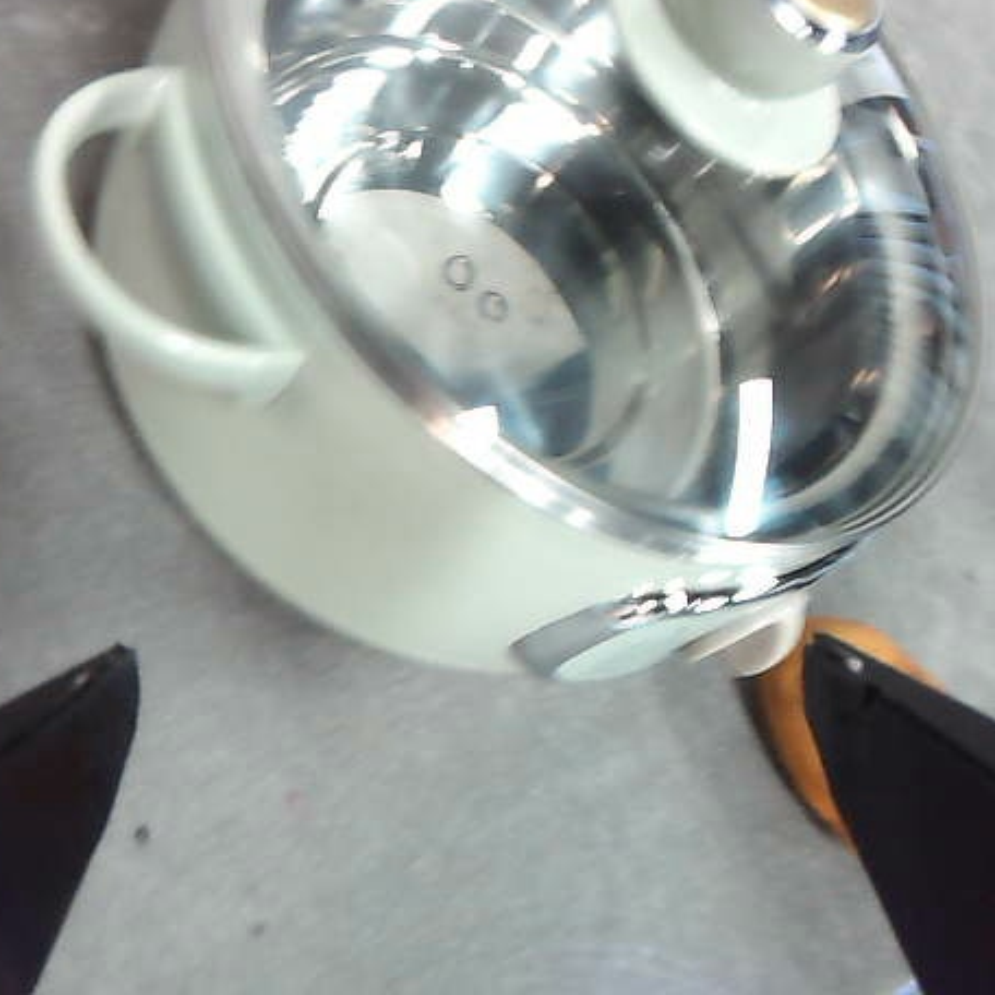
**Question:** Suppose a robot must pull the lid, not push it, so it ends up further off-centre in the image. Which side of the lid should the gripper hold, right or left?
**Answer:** right

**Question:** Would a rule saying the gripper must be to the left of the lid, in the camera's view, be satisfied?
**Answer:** yes

